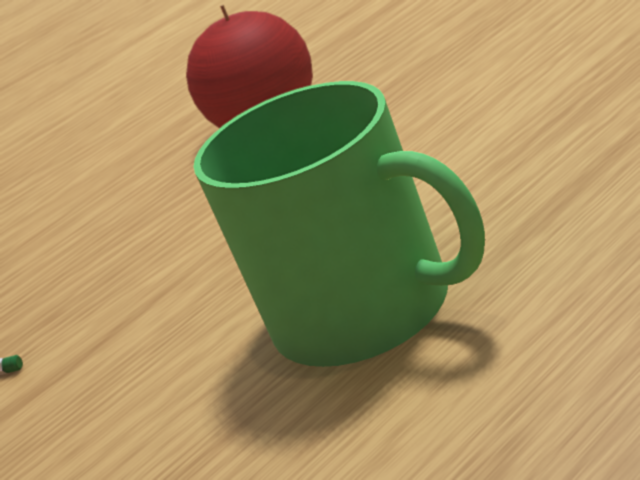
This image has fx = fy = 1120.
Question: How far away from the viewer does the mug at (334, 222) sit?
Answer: 17.4in or so.

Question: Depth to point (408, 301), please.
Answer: Depth: 18.6in.

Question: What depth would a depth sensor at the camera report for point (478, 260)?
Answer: About 17.7in.

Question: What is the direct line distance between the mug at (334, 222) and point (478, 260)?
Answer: That's roughly 2.4in.

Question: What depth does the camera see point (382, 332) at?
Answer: It's about 18.5in away.

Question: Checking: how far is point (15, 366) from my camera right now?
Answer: Roughly 22.2in.

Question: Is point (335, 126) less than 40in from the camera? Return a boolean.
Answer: True

